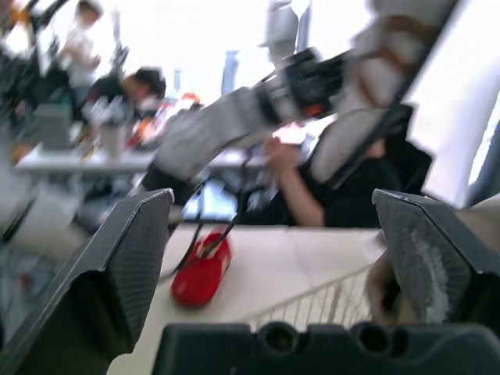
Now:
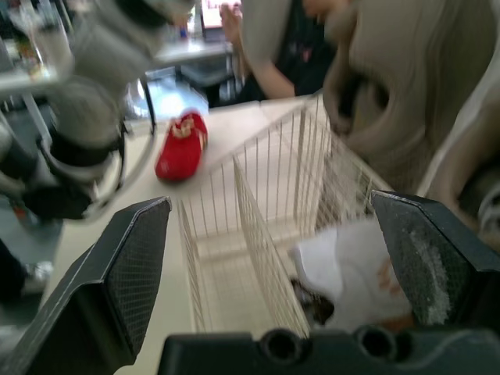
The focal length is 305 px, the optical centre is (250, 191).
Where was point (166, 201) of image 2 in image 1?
on the gripper
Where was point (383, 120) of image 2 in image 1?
hidden
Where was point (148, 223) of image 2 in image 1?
on the gripper
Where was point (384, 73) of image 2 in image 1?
hidden
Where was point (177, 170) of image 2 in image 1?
[193, 295]
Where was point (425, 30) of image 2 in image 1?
hidden
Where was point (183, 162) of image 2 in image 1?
[201, 287]
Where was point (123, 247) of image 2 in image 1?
on the gripper
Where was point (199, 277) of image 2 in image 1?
out of view
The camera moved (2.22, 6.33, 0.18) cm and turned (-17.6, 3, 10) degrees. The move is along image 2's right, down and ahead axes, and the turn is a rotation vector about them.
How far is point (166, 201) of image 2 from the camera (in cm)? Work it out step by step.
Same point in image 1: it moves with the camera, so can't triangulate
Depth ~ 10.2 cm
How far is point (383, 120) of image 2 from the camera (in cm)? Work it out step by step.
Same point in image 1: hidden, so can't triangulate
Depth ~ 18.8 cm
